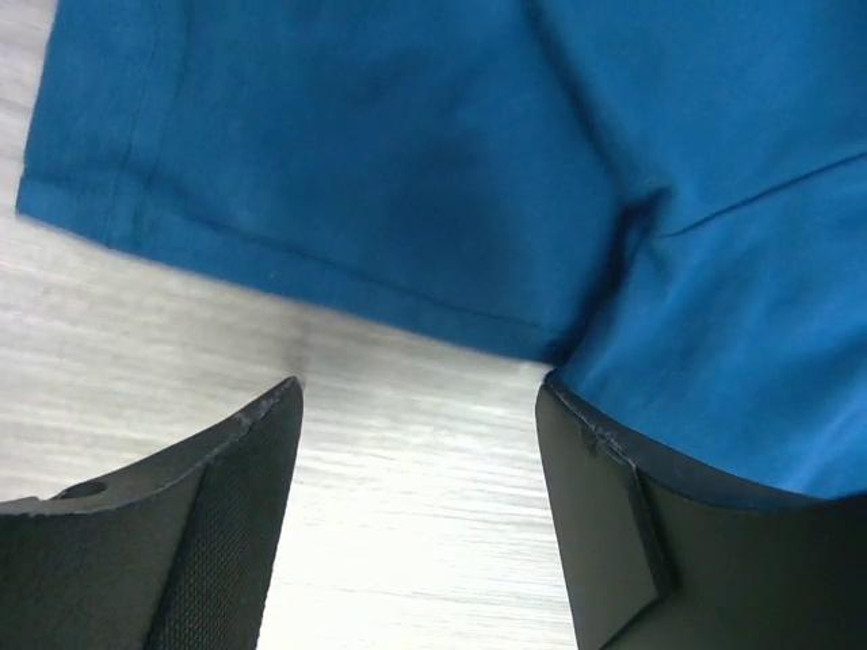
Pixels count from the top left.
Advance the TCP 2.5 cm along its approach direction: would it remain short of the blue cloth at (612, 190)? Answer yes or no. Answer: yes
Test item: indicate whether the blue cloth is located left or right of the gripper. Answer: right
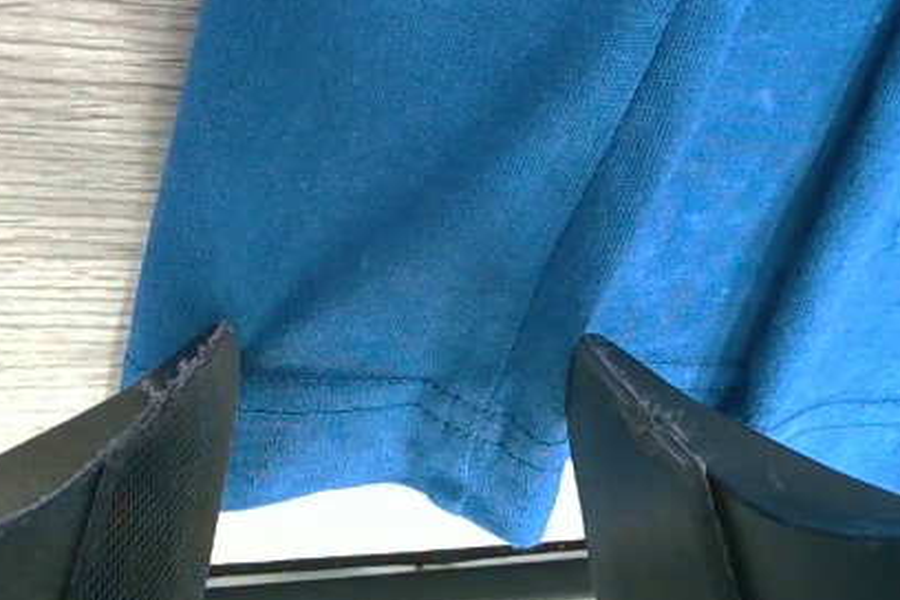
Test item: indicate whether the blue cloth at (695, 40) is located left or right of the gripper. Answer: right
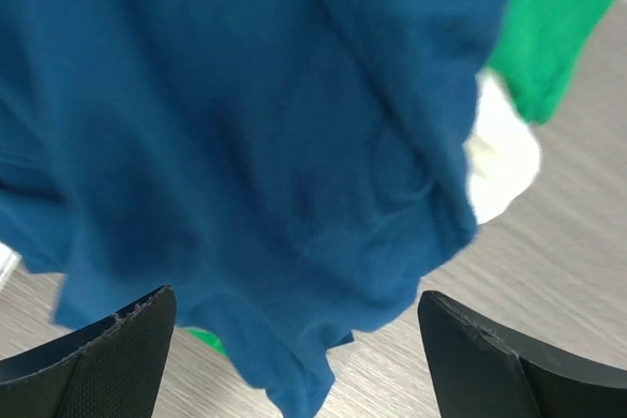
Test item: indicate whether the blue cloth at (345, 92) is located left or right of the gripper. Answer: right
